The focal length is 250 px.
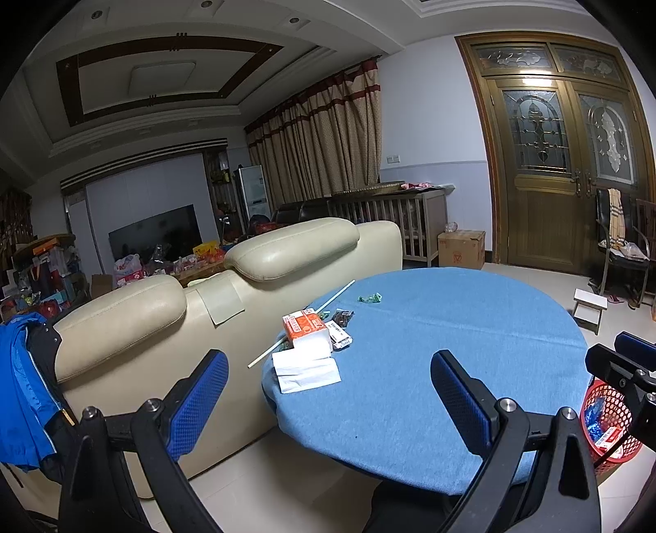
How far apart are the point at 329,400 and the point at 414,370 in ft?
0.595

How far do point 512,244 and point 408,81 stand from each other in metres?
2.213

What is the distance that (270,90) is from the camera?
119.11 inches

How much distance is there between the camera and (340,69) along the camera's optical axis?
8.389 ft

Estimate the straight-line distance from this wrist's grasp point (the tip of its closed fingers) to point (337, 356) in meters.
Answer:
0.456

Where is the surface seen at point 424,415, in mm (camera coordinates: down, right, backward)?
(227, 165, -360)

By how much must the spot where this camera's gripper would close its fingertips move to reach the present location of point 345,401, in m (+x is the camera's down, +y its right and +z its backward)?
(0.188, 0.033, -0.300)

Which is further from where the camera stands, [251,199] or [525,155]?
[251,199]

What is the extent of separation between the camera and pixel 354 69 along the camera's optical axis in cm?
242.4

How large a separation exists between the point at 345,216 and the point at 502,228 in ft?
5.840

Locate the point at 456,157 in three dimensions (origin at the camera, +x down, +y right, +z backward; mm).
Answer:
(-1348, 1397, -2233)

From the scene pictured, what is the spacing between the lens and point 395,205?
2.293 m

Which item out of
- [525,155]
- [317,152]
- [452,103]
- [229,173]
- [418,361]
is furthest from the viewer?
[229,173]

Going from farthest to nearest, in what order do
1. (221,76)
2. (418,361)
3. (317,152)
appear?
1. (317,152)
2. (221,76)
3. (418,361)

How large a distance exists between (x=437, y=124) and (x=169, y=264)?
356.8 cm

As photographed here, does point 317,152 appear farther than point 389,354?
Yes

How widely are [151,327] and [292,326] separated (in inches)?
13.96

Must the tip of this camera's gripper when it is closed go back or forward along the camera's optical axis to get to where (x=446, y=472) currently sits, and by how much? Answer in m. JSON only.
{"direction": "forward", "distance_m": 0.116}

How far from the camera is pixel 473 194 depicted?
7.476ft

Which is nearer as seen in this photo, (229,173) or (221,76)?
(221,76)

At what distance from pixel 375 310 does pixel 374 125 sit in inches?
111.51

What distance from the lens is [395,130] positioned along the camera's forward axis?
258.3cm

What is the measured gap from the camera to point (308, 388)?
18.82 inches

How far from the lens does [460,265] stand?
225.6 cm

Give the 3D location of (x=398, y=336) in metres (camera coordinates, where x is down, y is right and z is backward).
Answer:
(0.135, 0.176, -0.594)

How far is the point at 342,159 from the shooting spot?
316.9cm

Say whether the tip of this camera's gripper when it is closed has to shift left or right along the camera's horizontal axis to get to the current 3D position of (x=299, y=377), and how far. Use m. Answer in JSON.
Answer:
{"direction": "left", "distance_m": 0.055}
